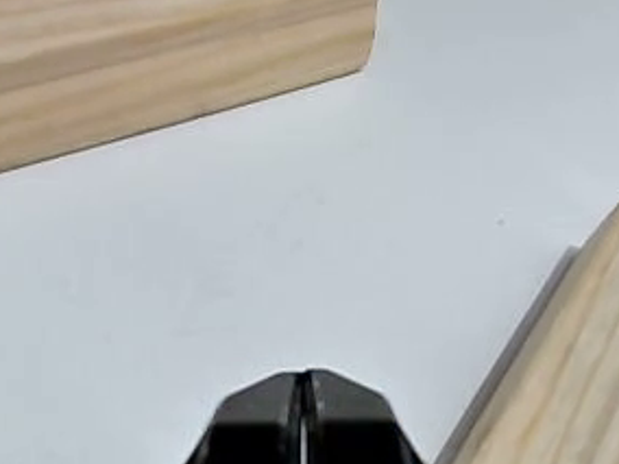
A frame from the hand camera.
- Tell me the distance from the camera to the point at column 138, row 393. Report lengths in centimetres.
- In this image, the depth of the point at column 138, row 393 is roughly 11.3 cm.
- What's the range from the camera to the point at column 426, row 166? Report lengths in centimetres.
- The distance between the lens and the point at column 426, row 166 is 17.3 cm.
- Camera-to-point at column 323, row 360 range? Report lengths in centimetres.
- The point at column 323, row 360 appears at a camera distance of 12.5 cm.
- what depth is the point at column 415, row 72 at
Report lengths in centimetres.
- The image puts the point at column 415, row 72 at a depth of 20.2 cm.
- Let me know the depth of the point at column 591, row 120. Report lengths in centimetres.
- Relative to the camera, the point at column 591, row 120 sits at a depth of 20.2 cm.
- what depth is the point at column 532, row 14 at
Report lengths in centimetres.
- Along the camera's viewing axis, the point at column 532, row 14 is 23.8 cm out.
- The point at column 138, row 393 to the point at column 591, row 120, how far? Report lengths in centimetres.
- The distance separating the point at column 138, row 393 and the point at column 591, row 120 is roughly 15.5 cm.
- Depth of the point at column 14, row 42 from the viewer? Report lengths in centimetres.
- The distance from the camera to the point at column 14, row 42 is 13.6 cm.
